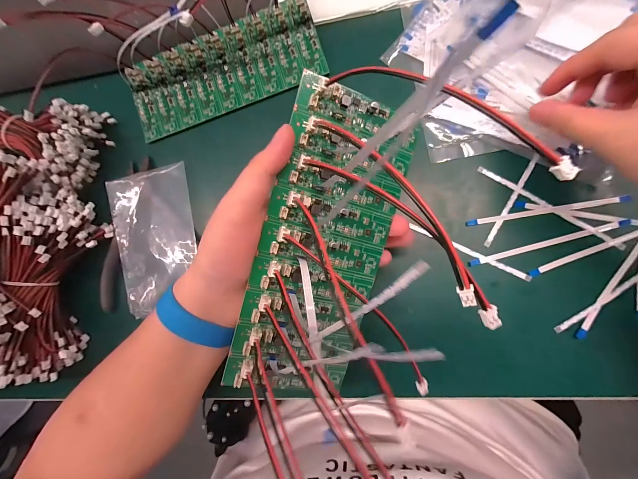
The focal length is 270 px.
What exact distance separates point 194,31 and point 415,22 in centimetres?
19.6

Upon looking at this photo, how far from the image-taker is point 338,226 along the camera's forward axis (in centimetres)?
17.7

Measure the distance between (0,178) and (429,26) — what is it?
385mm

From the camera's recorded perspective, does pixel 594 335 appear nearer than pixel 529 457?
Yes

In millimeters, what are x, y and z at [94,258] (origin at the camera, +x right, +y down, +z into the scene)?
(-215, 18, 260)

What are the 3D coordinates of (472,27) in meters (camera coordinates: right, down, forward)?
(0.129, -0.178, 0.229)

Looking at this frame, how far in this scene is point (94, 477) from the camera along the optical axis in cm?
18.6

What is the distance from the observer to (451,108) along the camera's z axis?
0.23m

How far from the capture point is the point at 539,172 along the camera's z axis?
0.24 metres

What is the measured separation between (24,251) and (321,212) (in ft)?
0.84

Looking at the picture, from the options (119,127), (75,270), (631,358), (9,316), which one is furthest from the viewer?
(119,127)

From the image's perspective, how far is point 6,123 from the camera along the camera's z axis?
254 mm

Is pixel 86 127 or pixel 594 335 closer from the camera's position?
pixel 594 335

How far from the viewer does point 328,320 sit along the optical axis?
0.611ft

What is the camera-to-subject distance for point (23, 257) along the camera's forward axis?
0.763ft

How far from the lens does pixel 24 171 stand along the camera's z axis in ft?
0.74

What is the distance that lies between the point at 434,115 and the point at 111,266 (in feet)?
1.07

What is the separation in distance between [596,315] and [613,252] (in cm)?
5.0

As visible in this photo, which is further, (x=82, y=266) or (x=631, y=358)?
(x=82, y=266)

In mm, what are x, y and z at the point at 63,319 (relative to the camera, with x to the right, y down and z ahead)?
(-241, 75, 256)

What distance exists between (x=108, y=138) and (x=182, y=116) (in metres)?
0.09

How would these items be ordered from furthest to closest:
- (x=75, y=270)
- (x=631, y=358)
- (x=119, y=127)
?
(x=119, y=127) > (x=75, y=270) > (x=631, y=358)

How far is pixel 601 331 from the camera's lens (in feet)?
0.66
